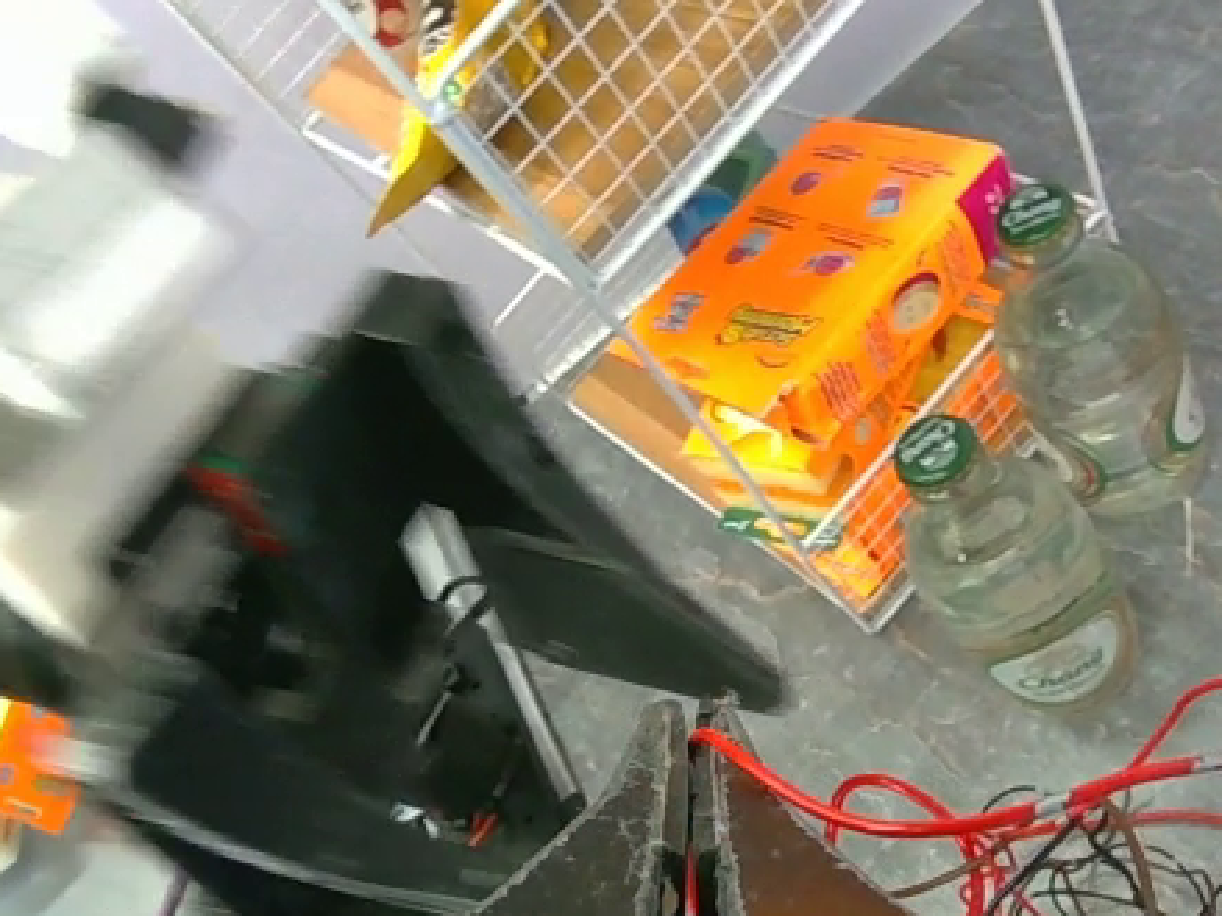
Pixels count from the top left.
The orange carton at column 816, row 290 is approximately 0.148 m in width.
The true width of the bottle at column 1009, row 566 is 0.059 m.
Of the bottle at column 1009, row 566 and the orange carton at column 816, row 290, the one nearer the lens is the bottle.
